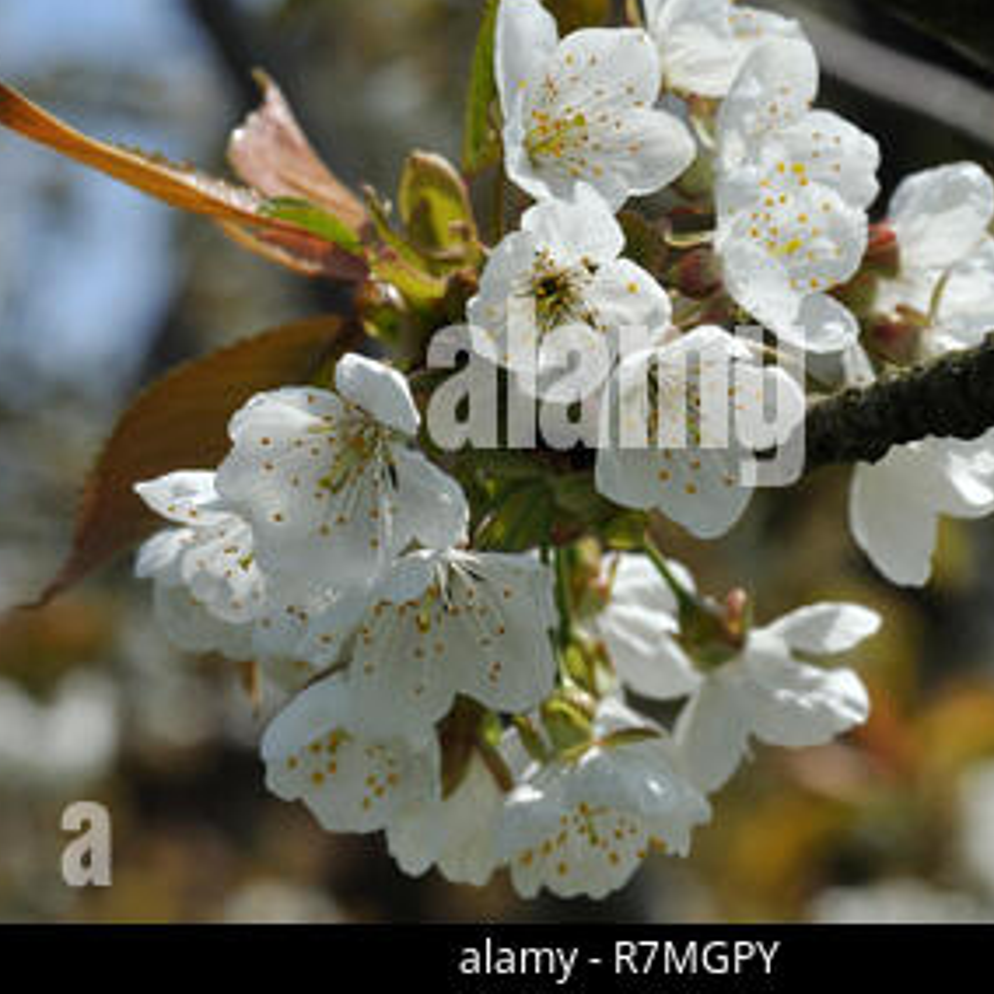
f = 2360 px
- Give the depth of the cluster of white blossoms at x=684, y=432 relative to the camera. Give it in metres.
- 0.322 m.
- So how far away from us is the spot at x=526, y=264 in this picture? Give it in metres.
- 0.316 m.
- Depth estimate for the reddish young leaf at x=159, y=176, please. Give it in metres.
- 0.331 m.
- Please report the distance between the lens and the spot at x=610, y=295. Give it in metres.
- 0.322 m.
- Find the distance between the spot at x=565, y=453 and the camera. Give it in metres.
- 0.331 m.
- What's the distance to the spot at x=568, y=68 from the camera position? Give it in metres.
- 0.338 m.
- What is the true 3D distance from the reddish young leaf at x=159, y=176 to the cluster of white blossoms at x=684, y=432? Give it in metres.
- 0.082 m.
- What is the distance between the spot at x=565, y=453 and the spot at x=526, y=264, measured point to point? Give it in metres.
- 0.030 m.
